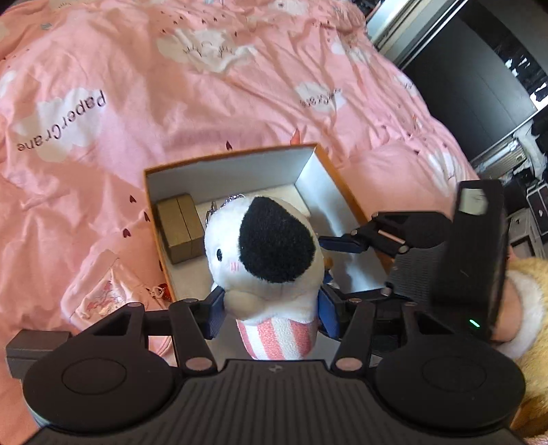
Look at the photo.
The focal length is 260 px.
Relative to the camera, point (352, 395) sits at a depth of 4.9 centimetres.
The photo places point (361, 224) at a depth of 28.5 centimetres.
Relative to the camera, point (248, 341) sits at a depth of 13.5 centimetres.
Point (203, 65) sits 41.6 centimetres from the camera.
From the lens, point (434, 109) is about 152.8 centimetres away.
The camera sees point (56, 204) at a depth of 25.0 centimetres.
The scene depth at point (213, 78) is 39.4 centimetres.
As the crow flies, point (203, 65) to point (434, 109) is 186.8 centimetres.
